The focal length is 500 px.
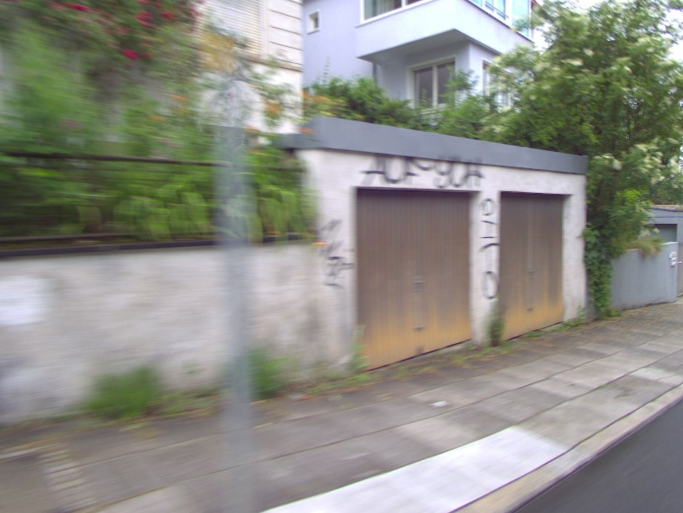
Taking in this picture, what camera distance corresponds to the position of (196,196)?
4.42 meters

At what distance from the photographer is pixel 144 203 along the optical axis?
3994 millimetres

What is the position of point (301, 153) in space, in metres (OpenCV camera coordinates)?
(-0.41, -1.02, 5.13)

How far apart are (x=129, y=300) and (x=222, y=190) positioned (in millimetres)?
1260

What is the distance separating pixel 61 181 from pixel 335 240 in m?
2.44

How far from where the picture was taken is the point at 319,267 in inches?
198

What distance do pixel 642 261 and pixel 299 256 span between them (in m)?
9.27

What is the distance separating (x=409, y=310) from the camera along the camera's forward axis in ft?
19.6

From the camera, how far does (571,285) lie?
28.1ft

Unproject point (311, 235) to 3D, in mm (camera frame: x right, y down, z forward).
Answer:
(-285, -197, 4777)

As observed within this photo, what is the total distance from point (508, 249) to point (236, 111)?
236 inches

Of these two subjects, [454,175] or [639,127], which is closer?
[454,175]

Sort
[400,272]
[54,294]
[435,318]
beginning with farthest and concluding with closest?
1. [435,318]
2. [400,272]
3. [54,294]

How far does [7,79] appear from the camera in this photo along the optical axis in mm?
3468

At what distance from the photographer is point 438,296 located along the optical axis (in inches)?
249

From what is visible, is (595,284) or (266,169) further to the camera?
(595,284)

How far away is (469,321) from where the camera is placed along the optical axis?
6.79m

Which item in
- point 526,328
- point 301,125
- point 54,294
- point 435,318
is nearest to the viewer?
point 54,294

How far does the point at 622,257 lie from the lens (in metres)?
9.34

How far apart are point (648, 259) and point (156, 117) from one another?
10.6 metres

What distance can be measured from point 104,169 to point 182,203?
2.13 ft

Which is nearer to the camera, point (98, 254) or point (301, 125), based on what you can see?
point (98, 254)

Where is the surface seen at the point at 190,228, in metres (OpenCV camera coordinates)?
(-1.27, -0.23, 4.28)
